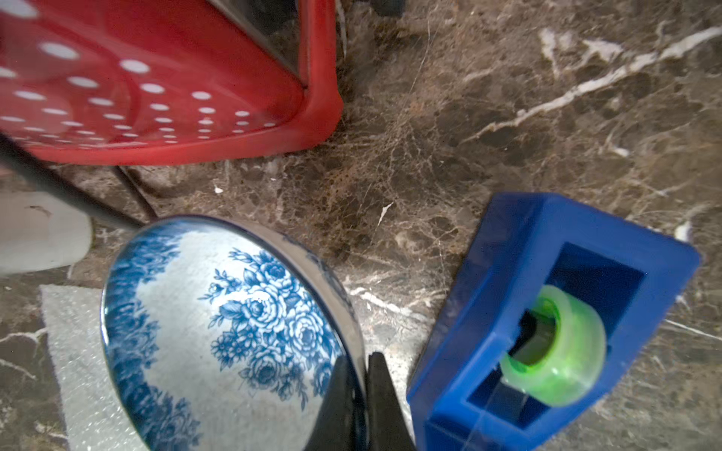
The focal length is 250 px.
The estimated length of the tape roll is 41 millimeters.
Of the pair the bubble wrap and the floral bowl, the one farther out is the bubble wrap.
In this image, the depth of the tape roll is roughly 96 millimeters.
